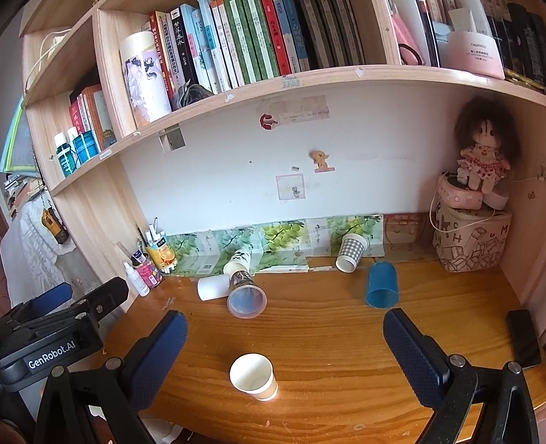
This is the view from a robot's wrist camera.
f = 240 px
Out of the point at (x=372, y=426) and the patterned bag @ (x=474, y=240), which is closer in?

the point at (x=372, y=426)

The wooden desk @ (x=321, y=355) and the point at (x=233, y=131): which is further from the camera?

the point at (x=233, y=131)

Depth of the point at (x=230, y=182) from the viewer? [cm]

64.4 cm

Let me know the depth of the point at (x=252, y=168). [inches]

24.0 in

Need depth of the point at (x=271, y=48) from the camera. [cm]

31.9 cm

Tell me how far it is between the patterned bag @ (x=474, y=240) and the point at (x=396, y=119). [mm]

342 mm

